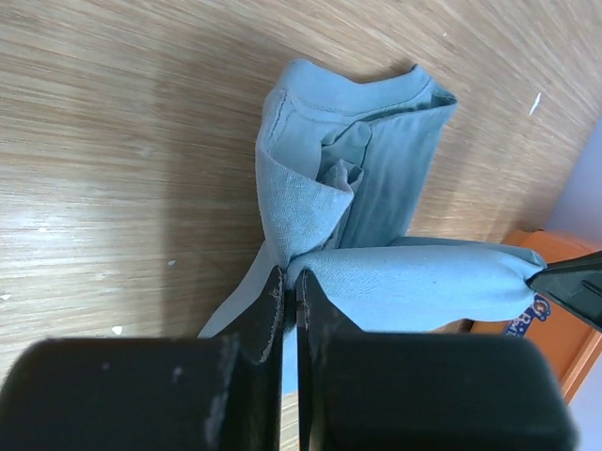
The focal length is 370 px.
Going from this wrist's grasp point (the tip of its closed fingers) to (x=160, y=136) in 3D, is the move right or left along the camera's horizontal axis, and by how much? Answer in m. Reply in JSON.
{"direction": "left", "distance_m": 0.071}

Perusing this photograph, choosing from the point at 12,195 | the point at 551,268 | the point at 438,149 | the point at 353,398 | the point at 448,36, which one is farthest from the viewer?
the point at 438,149

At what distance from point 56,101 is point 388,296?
0.614 ft

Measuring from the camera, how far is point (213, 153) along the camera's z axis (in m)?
0.215

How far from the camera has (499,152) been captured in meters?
0.455

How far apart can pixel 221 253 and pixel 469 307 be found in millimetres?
174

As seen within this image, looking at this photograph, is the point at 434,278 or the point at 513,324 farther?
the point at 513,324

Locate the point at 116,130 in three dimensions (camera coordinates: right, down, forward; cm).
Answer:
(-9.0, -4.7, 17.8)

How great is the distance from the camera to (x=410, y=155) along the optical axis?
0.313 metres

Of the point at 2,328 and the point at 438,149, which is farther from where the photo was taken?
the point at 438,149

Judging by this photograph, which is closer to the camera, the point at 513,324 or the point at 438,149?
the point at 438,149

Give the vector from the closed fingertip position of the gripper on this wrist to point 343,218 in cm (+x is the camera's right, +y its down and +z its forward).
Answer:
(3.7, -2.5, 14.5)

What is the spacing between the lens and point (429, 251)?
9.10 inches

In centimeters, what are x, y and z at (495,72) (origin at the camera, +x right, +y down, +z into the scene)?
(19.8, -15.9, 37.5)

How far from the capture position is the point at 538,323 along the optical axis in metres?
0.541

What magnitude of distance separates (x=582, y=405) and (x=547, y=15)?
2.299 feet

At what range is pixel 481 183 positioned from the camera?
18.04 inches

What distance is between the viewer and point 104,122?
6.82 inches

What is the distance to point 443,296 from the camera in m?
0.232

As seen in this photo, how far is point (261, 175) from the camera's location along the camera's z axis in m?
0.153

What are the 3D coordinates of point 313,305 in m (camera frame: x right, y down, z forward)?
(0.003, 0.021, 0.100)

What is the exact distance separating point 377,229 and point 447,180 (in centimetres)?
13.0

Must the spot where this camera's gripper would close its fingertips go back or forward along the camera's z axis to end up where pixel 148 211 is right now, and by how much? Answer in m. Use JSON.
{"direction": "forward", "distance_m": 0.055}

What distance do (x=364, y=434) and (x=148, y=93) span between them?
7.47 inches

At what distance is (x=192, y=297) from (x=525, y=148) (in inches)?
19.10

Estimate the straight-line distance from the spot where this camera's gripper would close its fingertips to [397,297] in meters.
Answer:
0.088

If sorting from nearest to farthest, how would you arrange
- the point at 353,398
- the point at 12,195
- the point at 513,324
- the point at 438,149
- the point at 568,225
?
1. the point at 353,398
2. the point at 12,195
3. the point at 438,149
4. the point at 513,324
5. the point at 568,225
